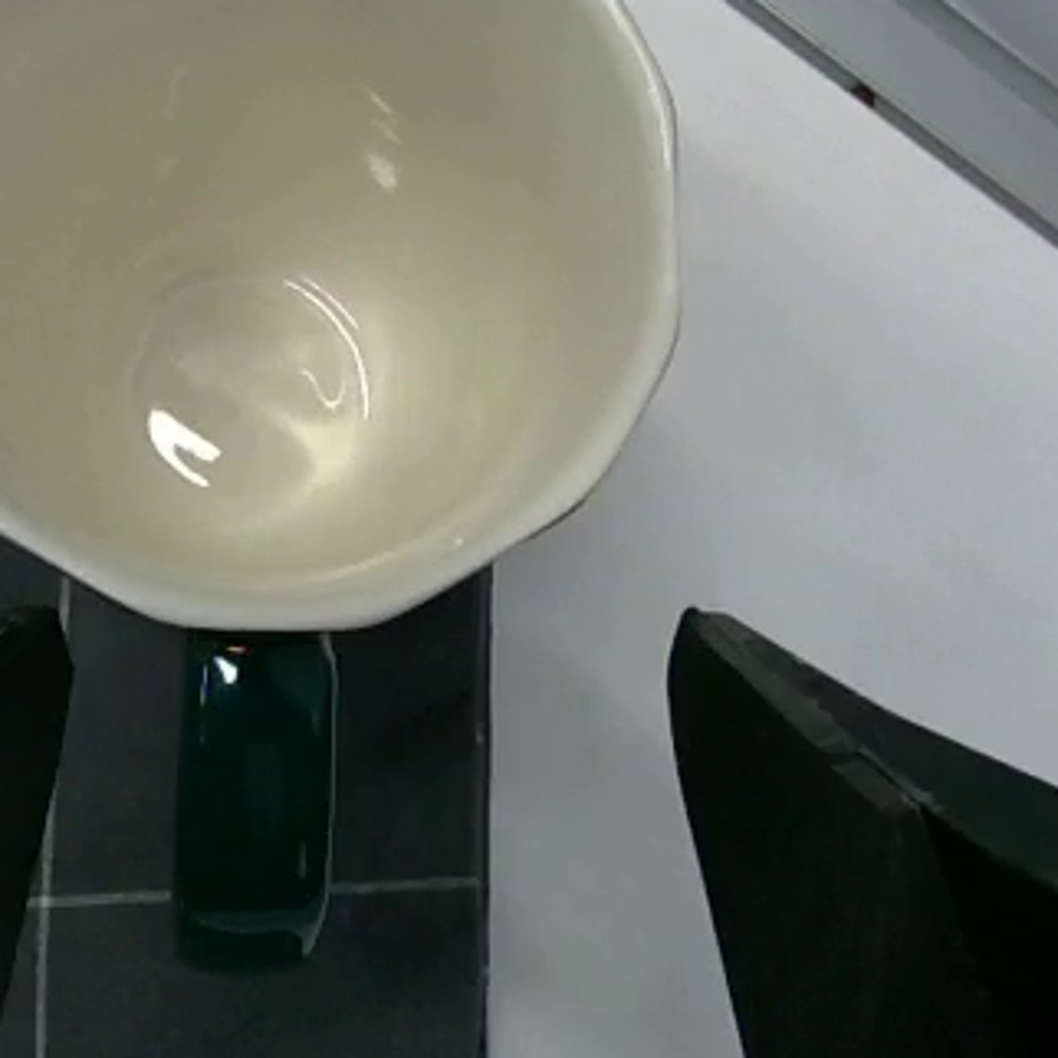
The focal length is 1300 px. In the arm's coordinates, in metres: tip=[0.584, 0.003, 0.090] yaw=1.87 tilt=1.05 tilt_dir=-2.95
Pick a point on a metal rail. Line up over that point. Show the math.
Metal rail: at (898, 1)
Going straight down, the gripper lands at: (360, 636)
Offset right in the image ≈ 0.136 m
Offset up in the image ≈ 0.143 m
Image right, in the arm's axes = (cos(yaw), sin(yaw)) = (cos(1.87), sin(1.87)) = (-0.295, 0.956)
Image up, in the arm's axes = (-sin(yaw), cos(yaw)) = (-0.956, -0.295)
Move = offset right * image right + offset up * image up = 0.136 * (-0.295, 0.956) + 0.143 * (-0.956, -0.295) = (-0.177, 0.088) m
Goal = tip + move = (0.584, 0.003) + (-0.177, 0.088) = (0.407, 0.091) m
Length of the move = sqrt((-0.177)^2 + 0.088^2) = 0.198 m
Lined up before moving (within 0.02 m)? 0.198 >= 0.02, so no
